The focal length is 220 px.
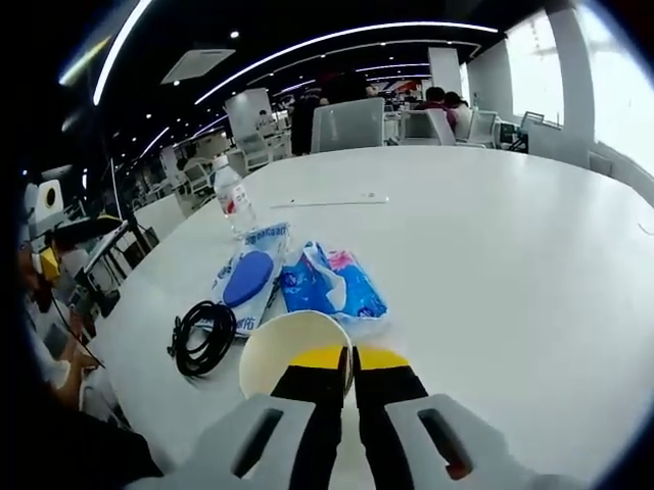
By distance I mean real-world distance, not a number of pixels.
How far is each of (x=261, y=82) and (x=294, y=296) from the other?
6244 mm

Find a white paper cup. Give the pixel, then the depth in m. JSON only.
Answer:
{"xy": [287, 347], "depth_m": 0.134}

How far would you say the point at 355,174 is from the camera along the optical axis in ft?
2.062

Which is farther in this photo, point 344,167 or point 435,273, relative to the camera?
point 344,167

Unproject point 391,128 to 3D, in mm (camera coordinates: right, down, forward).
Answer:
(649, -1718, 2668)

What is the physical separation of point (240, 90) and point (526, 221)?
20.954ft

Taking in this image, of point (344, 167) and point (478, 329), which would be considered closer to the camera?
point (478, 329)

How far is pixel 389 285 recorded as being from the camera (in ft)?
0.851

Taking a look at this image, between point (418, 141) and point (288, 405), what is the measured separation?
7.230 feet

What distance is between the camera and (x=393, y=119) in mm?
2551

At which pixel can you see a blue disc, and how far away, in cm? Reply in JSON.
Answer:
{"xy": [248, 277], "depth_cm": 30.0}

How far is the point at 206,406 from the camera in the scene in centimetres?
15.1

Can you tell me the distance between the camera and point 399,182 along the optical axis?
0.522 meters

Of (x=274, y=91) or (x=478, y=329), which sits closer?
(x=478, y=329)

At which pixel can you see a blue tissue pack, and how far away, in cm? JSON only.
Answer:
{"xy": [338, 286], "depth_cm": 18.9}

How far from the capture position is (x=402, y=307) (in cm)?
23.0

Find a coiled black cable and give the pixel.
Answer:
(202, 337)

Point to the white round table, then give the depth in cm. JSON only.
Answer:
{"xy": [511, 265], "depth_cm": 23.6}

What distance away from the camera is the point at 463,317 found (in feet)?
0.655

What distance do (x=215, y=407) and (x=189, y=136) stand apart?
6936 millimetres

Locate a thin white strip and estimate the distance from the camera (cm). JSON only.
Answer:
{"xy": [329, 202], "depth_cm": 48.6}

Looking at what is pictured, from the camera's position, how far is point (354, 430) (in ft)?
0.437

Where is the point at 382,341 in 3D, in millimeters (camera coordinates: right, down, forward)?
(37, 93, 201)
